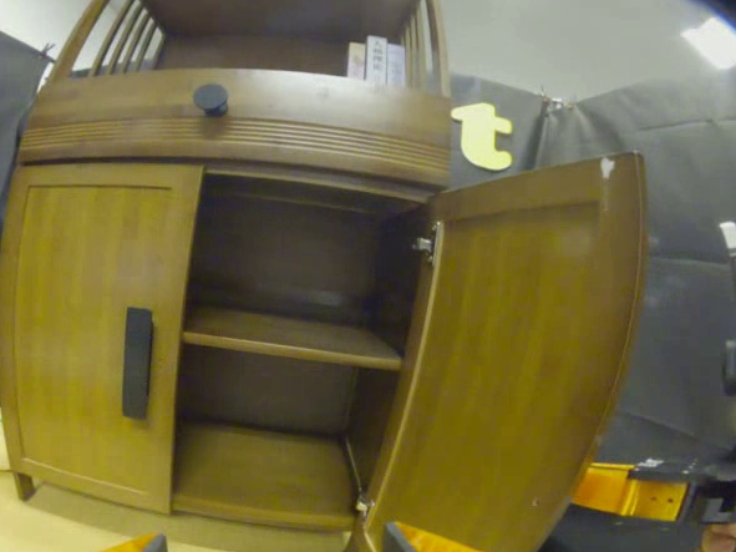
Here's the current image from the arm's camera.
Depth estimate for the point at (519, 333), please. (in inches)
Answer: From the viewpoint of this photo, the point at (519, 333) is 13 in away.
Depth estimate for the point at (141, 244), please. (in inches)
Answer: From the viewpoint of this photo, the point at (141, 244) is 16 in away.
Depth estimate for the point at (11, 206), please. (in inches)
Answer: From the viewpoint of this photo, the point at (11, 206) is 15 in away.
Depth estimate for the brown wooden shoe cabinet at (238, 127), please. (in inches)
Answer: From the viewpoint of this photo, the brown wooden shoe cabinet at (238, 127) is 17 in away.
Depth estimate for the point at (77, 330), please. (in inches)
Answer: From the viewpoint of this photo, the point at (77, 330) is 16 in away.
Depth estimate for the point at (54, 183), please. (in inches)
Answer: From the viewpoint of this photo, the point at (54, 183) is 15 in away.
